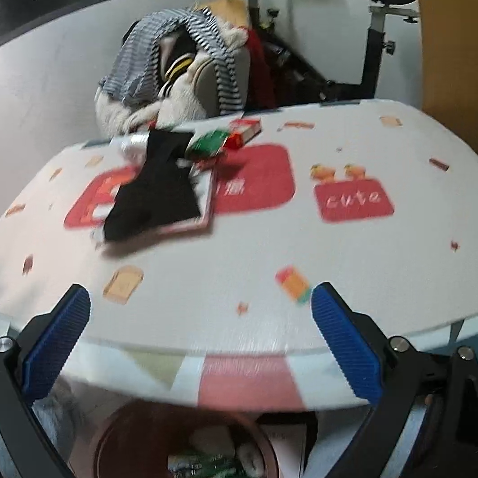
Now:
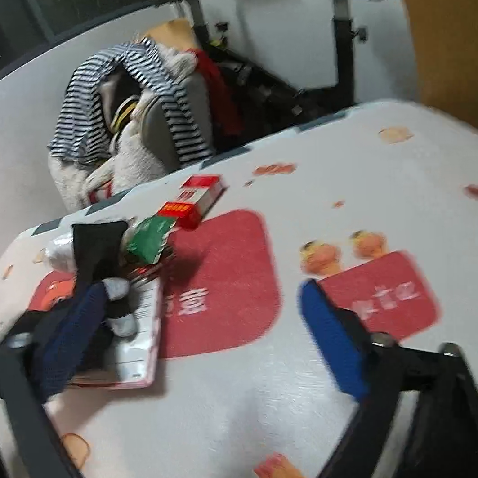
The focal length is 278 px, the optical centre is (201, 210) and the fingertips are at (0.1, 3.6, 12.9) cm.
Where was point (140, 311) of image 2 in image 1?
[197, 186]
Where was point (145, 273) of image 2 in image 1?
[203, 166]
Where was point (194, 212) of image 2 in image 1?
[239, 139]
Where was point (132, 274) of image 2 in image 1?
[193, 165]
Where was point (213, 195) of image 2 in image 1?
[253, 132]
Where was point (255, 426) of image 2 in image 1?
[275, 252]
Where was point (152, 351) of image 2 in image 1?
[207, 208]
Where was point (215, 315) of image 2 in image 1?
[250, 194]
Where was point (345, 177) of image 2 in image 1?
[348, 137]
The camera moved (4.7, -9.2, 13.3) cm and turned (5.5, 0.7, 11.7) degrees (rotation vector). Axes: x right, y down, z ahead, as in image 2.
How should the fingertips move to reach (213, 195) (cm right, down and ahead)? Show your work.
Same point in image 1: (253, 132)
Lens distortion: too large to triangulate
Depth ≈ 38.0 cm
Right of the camera = (x - centre x) · depth / focal length = (213 - 201) · 38.0 / 278 = 1.6 cm
Down from the camera = (y - centre y) · depth / focal length = (195 - 210) · 38.0 / 278 = -2.1 cm
Offset = (right, down, depth) - fingertips = (1.6, -2.1, 38.0) - (0.1, 3.6, 12.9) = (1.5, -5.7, 25.1) cm
Between the fingers? no
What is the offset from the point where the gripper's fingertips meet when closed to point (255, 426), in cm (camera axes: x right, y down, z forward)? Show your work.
Same point in image 1: (275, 252)
Lens distortion: too large to triangulate
Depth ≈ 14.2 cm
Right of the camera ≈ 3.6 cm
Down from the camera ≈ 14.5 cm
Offset = (right, down, depth) - fingertips = (3.6, 14.5, 14.2) - (0.1, 3.6, 12.9) = (3.5, 10.9, 1.3) cm
Between the fingers? no
